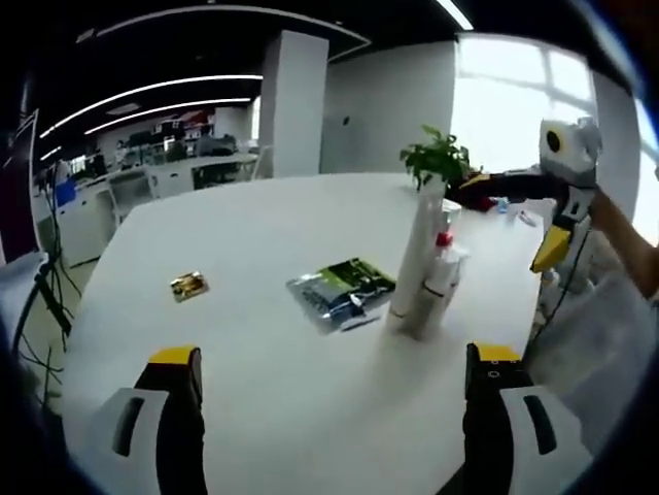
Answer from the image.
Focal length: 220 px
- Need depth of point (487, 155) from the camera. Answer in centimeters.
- Estimated at 173.3 centimeters.
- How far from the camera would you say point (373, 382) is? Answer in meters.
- 0.203 meters from the camera.
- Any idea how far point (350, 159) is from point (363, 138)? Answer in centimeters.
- I'd say 42.7 centimeters.
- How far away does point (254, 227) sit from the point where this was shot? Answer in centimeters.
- It's about 52.8 centimeters away.
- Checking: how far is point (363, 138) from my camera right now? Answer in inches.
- About 115.5 inches.
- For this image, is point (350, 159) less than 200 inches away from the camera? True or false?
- true
